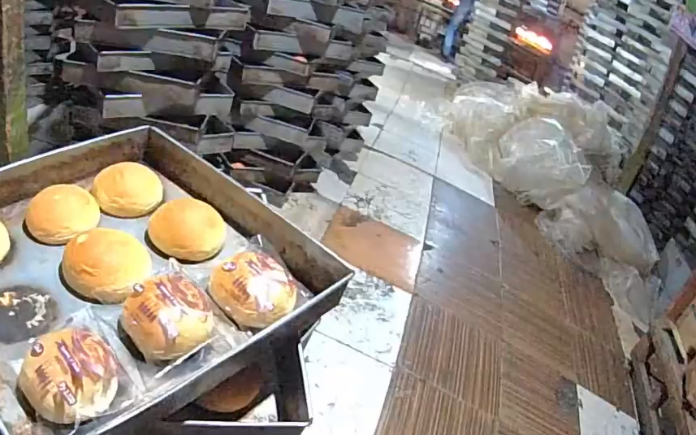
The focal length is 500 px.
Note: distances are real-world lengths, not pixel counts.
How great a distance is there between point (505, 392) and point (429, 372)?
309 mm

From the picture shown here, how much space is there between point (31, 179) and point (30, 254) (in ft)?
0.444

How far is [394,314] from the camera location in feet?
5.404

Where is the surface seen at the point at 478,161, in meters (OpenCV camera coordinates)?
(0.827, -0.359, 3.032)

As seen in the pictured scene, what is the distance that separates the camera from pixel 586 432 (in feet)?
5.023

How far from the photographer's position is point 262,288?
1.725 feet

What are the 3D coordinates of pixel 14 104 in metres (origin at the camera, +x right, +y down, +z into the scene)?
(-0.956, -0.389, 1.232)

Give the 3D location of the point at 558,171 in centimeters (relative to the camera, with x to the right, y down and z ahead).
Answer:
(123.8, -30.3, 270.5)

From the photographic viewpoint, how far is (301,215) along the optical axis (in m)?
1.873

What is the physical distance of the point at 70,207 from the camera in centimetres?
53.9

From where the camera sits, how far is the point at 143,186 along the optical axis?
2.060 feet

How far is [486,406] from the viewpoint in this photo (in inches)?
57.60

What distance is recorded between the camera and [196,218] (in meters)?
0.584

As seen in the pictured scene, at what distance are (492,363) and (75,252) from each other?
147.3 cm

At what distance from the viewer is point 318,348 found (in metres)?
1.377
